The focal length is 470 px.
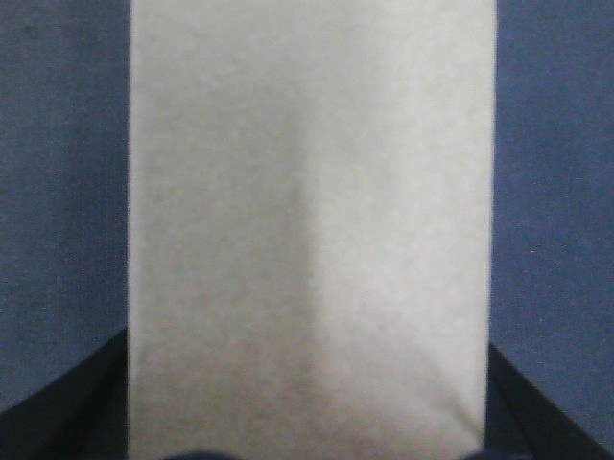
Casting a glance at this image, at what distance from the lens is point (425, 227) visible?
8.3 centimetres

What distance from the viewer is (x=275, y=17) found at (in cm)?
8.2

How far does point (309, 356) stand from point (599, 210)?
26.1 cm

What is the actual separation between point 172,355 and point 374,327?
34mm

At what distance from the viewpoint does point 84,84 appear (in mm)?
294

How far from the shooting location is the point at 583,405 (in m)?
0.263

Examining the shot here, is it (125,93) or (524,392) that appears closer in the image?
(524,392)

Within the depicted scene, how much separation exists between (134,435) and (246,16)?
7.3cm

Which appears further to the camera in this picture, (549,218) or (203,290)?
(549,218)

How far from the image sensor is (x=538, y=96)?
11.18 inches

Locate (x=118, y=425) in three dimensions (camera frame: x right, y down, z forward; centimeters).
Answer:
(-3.3, 3.9, 8.8)

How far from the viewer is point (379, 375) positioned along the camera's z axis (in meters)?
0.080

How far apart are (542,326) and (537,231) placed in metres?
0.053

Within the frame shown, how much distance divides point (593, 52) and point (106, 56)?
0.295 meters

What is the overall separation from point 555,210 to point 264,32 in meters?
0.249

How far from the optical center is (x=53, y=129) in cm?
29.2

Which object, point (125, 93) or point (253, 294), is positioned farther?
point (125, 93)

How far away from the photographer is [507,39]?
0.947ft

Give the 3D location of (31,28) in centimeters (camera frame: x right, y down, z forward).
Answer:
(-16.9, -11.6, 30.1)

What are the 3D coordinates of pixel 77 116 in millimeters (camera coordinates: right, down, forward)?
(-135, -59, 292)

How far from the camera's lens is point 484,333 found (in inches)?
3.33
